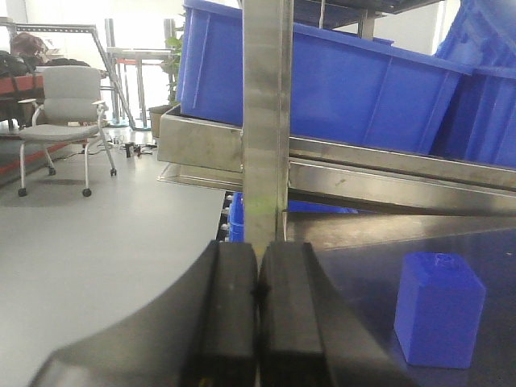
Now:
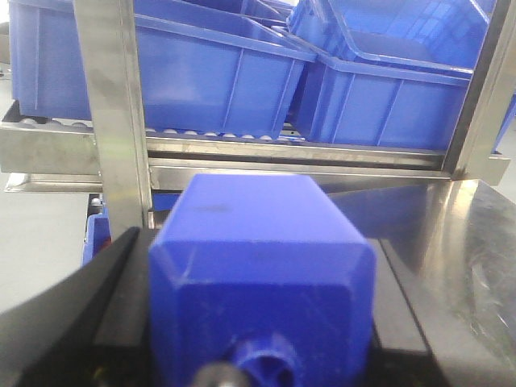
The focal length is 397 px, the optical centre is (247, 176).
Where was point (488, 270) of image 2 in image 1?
out of view
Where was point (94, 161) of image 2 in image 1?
[237, 157]
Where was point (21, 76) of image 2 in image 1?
[186, 78]
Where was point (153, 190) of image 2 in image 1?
[289, 189]
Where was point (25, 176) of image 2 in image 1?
[176, 169]
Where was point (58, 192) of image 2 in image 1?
[201, 186]
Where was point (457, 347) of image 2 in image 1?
on the gripper
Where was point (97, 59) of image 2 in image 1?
[254, 47]
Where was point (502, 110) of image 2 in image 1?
out of view
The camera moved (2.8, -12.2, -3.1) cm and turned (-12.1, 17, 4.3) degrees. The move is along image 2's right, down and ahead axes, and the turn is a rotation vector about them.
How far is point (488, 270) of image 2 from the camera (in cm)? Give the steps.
Same point in image 1: out of view, so can't triangulate
Depth ≈ 52.8 cm
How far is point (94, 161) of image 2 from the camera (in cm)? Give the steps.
Same point in image 1: (237, 157)
Lens distortion: small
Without the rotation = (237, 157) rotated by (12.1, -17, -4.3) degrees = (107, 72)
Disparity in y = 72 - 161 = -89 px
Pixels from centre = 72 - 176 = -104 px
Depth = (focal length * move down - pixels from centre * move ahead) / disparity = (397 * (-12.2) - (-104) * (-3.1)) / (-89) = (-4843.4 - 322.4) / (-89) = -5165.8 / (-89) = 58.0 cm
